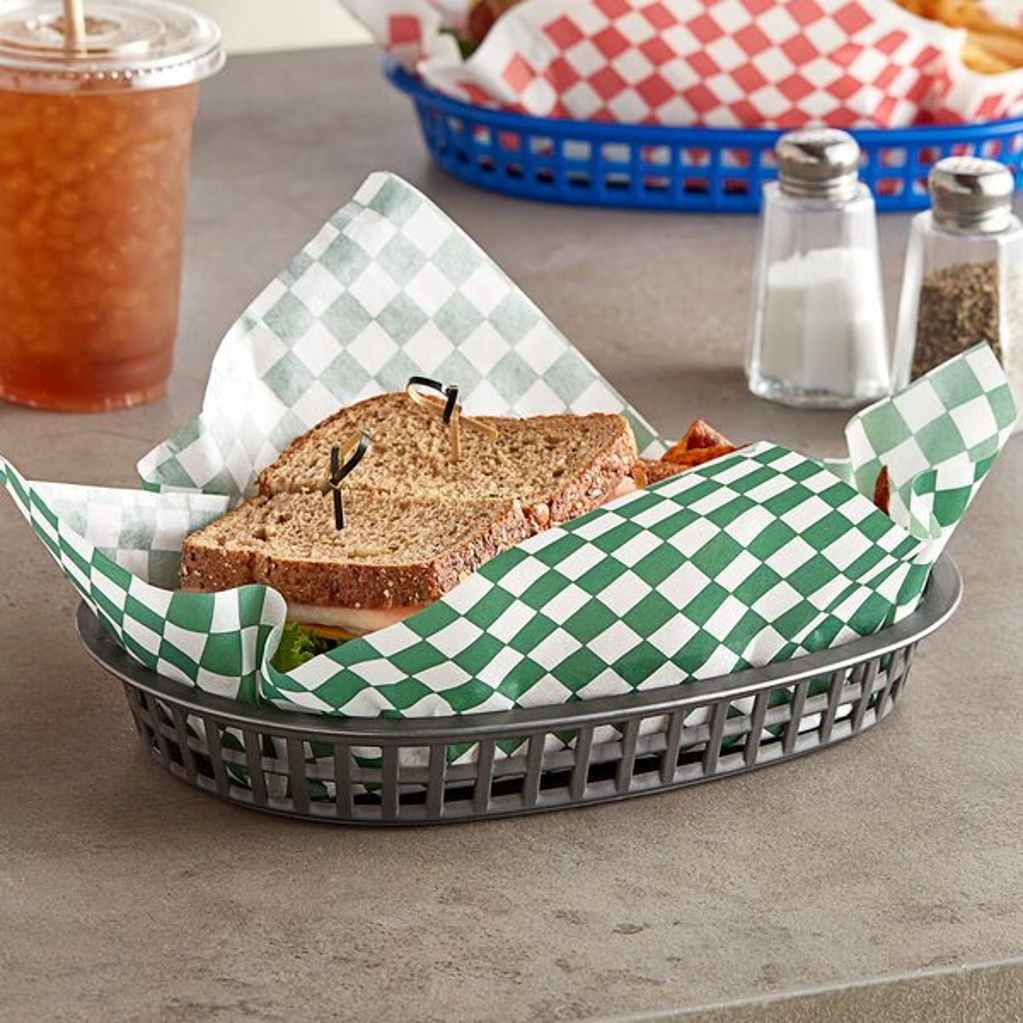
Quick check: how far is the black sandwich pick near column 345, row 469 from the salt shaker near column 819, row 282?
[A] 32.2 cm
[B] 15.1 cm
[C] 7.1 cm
A

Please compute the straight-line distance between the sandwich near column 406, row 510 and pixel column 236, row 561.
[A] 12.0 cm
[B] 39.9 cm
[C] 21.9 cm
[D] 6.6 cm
D

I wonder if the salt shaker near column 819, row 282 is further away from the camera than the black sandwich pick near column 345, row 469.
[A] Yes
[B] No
A

